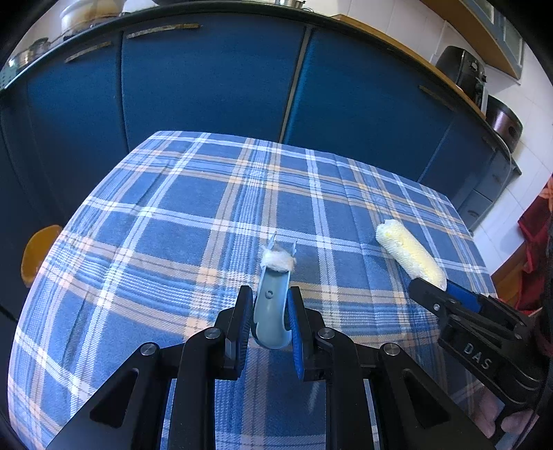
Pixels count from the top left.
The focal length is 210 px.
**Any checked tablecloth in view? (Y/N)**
Y

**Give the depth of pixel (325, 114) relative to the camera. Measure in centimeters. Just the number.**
40.4

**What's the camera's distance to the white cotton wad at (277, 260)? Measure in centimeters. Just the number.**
13.0

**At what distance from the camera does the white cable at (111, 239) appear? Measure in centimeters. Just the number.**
not in the image

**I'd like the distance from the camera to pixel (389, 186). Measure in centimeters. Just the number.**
27.5

